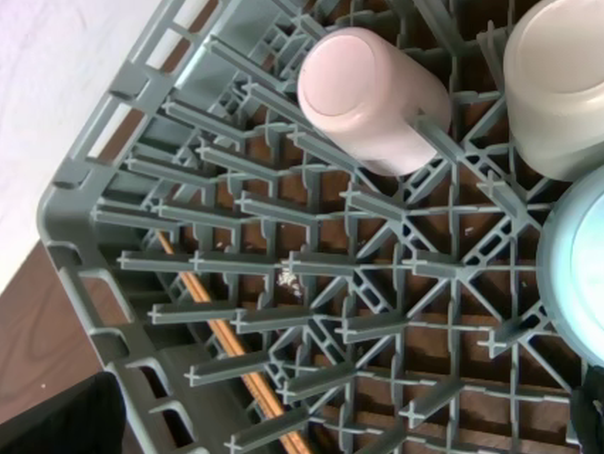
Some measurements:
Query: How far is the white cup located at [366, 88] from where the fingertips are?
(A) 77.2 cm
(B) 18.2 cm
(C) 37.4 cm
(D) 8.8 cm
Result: (B) 18.2 cm
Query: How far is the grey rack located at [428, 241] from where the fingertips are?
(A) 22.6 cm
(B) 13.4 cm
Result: (A) 22.6 cm
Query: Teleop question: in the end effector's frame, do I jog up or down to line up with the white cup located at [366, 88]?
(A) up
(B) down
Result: (A) up
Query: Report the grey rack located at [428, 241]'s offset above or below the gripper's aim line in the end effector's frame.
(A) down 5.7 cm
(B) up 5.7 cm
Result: (A) down 5.7 cm
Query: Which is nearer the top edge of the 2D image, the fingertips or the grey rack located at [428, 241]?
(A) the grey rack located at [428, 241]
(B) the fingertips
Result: (A) the grey rack located at [428, 241]
